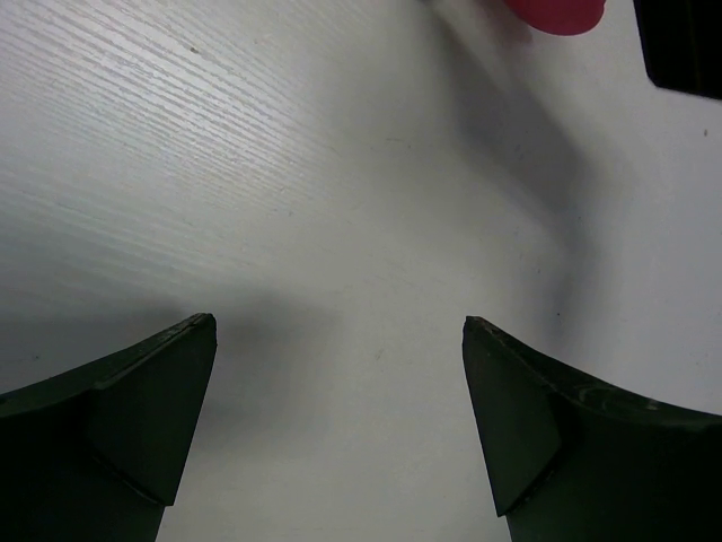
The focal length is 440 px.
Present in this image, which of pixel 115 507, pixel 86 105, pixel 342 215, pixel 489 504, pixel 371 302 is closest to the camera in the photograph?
pixel 115 507

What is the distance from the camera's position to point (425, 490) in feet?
0.98

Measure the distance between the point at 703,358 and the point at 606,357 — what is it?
0.22 m

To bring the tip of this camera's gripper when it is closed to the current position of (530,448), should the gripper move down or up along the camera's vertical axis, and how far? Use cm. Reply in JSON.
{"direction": "down", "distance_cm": 1.9}

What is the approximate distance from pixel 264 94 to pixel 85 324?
118 mm

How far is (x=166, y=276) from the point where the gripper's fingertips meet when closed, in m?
0.08

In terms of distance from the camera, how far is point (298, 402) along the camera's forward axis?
230 millimetres

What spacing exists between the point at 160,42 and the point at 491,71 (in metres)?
0.17

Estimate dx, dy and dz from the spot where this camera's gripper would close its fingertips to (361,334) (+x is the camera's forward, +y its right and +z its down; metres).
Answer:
(0.092, 0.010, 0.016)

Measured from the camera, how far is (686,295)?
449mm

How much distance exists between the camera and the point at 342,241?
223 mm

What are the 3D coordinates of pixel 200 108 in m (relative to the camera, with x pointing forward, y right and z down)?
(0.175, -0.061, -0.066)

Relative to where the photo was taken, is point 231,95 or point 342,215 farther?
point 342,215

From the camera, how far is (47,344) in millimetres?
165

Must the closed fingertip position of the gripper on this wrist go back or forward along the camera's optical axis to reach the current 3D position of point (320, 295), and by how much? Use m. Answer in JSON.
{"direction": "forward", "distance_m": 0.073}

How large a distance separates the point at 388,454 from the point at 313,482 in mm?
52

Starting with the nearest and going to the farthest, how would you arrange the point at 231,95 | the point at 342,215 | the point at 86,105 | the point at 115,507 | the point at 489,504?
the point at 115,507 < the point at 86,105 < the point at 231,95 < the point at 342,215 < the point at 489,504

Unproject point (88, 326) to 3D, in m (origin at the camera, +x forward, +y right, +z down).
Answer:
(0.171, -0.103, 0.020)

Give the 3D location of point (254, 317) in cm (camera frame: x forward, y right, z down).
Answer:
(20.7, -4.6, 2.0)

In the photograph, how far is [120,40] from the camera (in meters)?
0.16

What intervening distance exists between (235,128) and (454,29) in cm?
13.0

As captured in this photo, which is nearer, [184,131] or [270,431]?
[184,131]

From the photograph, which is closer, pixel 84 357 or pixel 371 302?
pixel 84 357

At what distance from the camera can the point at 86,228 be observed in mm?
163

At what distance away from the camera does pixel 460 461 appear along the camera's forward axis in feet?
1.03

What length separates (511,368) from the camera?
10.2 cm

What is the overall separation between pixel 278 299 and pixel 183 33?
11.6 cm
